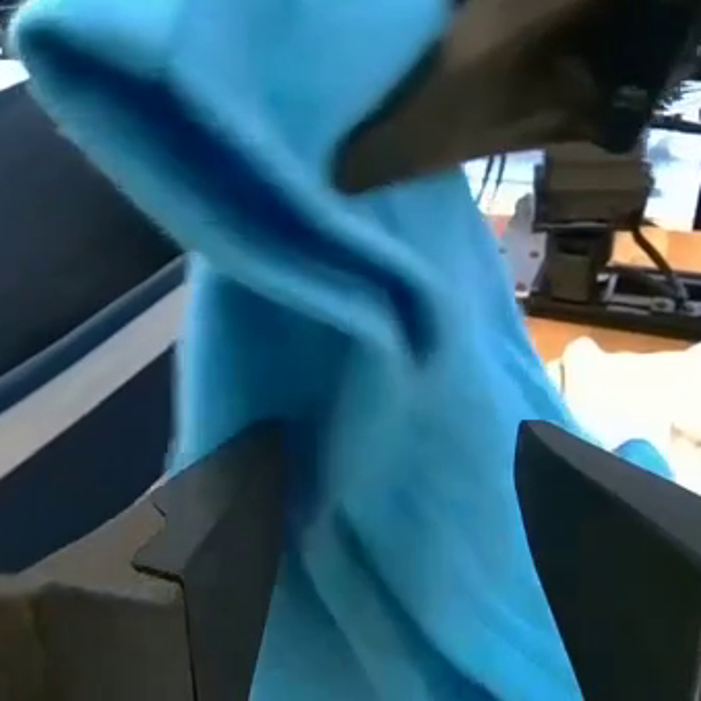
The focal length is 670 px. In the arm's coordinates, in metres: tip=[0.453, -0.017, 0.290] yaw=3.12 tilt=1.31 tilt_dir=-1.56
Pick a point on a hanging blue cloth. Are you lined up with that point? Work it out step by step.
Hanging blue cloth: pixel (358, 371)
Spot straight below the gripper: (384, 452)
Gap right in the picture: about -0.002 m
Gap up in the picture: about 0.002 m
Picture right, in the arm's axes = (cos(yaw), sin(yaw)) = (cos(3.12), sin(3.12)) = (-1.000, 0.022)
Picture up, in the arm's axes = (-sin(yaw), cos(yaw)) = (-0.022, -1.000)
Move = gap right * picture right + gap up * picture up = -0.002 * (-1.000, 0.022) + 0.002 * (-0.022, -1.000) = (0.002, -0.002) m
Target = tip + move = (0.453, -0.017) + (0.002, -0.002) = (0.455, -0.019) m
Distance to move = sqrt(0.002^2 + (-0.002)^2) = 0.003 m
Lined up (within 0.02 m)? 0.003 < 0.02, so yes
